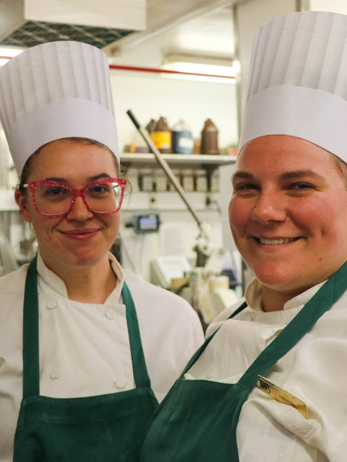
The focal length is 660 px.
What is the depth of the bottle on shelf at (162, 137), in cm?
553.5
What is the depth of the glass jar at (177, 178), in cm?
607.8
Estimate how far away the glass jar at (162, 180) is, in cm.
611.7
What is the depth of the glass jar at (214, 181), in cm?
628.5
